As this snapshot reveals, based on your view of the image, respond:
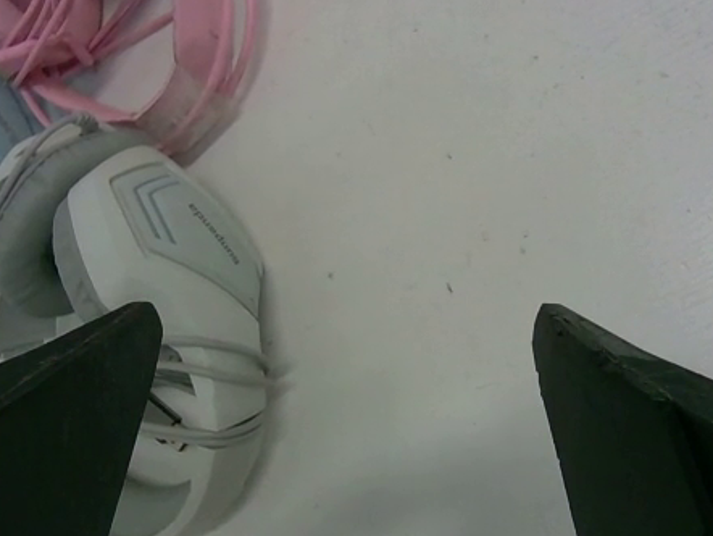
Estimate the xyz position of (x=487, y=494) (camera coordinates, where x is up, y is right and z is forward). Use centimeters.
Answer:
(-10.0, 5.8, 27.9)

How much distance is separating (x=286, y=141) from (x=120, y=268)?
0.399ft

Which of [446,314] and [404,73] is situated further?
[404,73]

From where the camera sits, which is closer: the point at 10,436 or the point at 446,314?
the point at 10,436

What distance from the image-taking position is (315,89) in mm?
344

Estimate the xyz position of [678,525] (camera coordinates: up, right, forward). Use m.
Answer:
(-0.034, 0.042, 0.082)

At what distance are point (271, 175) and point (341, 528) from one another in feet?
0.620

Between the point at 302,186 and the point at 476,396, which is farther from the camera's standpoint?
the point at 302,186

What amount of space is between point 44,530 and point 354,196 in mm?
244

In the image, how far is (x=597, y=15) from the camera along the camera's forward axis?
0.894ft

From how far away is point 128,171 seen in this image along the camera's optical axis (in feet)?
0.992

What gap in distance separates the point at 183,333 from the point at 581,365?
8.03 inches

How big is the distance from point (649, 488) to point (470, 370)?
199mm

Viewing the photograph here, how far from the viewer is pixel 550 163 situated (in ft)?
0.911

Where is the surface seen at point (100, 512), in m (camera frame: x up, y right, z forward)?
(-0.046, -0.049, 0.121)

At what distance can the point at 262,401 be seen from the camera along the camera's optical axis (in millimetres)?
310

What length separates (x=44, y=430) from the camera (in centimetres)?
10.0

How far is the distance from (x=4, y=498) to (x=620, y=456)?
0.302ft

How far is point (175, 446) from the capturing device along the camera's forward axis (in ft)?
1.176

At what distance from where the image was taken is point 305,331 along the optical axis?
1.094 feet

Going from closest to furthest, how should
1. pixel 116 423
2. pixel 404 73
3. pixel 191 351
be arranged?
pixel 116 423 → pixel 191 351 → pixel 404 73

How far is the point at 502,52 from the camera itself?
29.3cm

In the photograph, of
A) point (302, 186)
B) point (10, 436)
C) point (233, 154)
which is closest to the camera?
point (10, 436)
